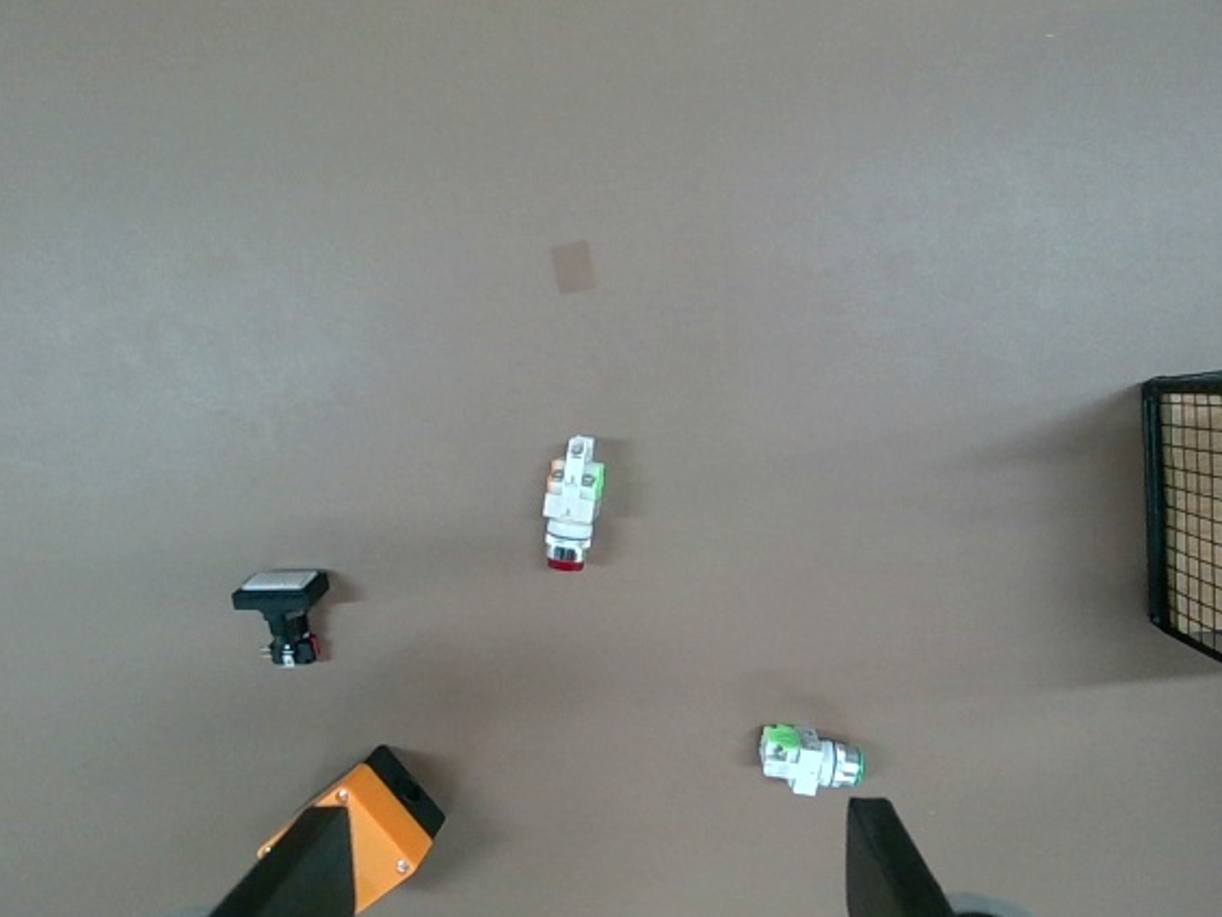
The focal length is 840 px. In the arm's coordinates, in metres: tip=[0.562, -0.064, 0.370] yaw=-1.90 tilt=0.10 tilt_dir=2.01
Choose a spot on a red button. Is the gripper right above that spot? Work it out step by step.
Red button: at (569, 507)
Spot straight below the gripper: (682, 510)
Offset right in the image ~ -0.066 m
Offset up in the image ~ 0.008 m
Image right, in the arm's axes = (cos(yaw), sin(yaw)) = (cos(-1.90), sin(-1.90)) = (-0.323, -0.946)
Image up, in the arm's axes = (-sin(yaw), cos(yaw)) = (0.946, -0.323)
Move = offset right * image right + offset up * image up = -0.066 * (-0.323, -0.946) + 0.008 * (0.946, -0.323) = (0.029, 0.060) m
Goal = tip + move = (0.562, -0.064) + (0.029, 0.060) = (0.591, -0.004) m
Distance to move = sqrt(0.029**2 + 0.060**2) = 0.067 m
Lined up (within 0.02 m)? 0.067 >= 0.02, so no
